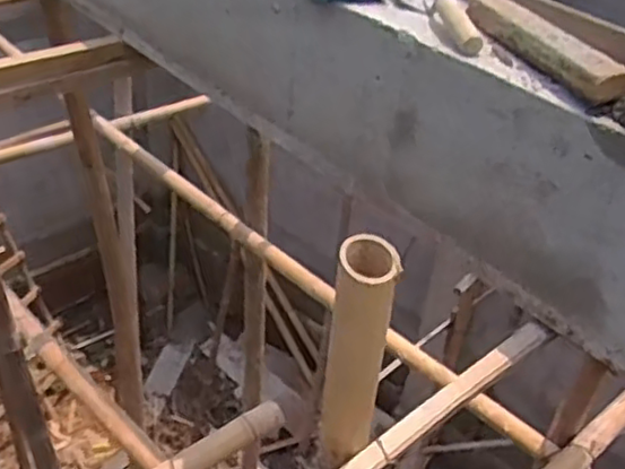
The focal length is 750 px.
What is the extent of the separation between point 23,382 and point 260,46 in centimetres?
143.3

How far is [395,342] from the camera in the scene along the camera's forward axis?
2.15m

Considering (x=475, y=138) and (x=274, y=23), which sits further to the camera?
(x=274, y=23)

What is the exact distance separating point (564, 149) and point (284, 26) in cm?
56.4

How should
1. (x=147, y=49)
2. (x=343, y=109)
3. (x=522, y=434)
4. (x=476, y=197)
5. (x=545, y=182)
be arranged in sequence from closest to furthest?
(x=545, y=182)
(x=476, y=197)
(x=343, y=109)
(x=147, y=49)
(x=522, y=434)

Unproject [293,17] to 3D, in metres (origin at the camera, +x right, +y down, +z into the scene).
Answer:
(-0.033, -0.376, 1.291)

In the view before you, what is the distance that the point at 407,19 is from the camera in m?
1.16

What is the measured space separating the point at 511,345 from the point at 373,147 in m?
0.40

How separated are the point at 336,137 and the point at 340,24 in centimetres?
20.9

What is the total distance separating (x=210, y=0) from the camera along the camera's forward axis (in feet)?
4.65

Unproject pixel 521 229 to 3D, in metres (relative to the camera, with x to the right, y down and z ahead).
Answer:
(0.304, -0.007, 1.089)

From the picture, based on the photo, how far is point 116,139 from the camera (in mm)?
2839

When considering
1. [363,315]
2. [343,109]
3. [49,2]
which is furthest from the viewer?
[49,2]

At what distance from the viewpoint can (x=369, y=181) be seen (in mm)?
1319

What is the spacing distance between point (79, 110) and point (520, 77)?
1785mm

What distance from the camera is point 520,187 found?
1065mm

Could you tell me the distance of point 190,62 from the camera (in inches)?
61.78

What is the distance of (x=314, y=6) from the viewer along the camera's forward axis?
1.24m

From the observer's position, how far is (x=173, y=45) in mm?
1584

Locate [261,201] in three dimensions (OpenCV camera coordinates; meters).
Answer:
(-0.168, -0.109, 2.490)

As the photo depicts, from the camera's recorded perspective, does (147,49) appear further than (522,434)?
No

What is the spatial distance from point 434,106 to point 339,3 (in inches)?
9.18

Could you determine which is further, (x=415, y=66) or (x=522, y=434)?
(x=522, y=434)
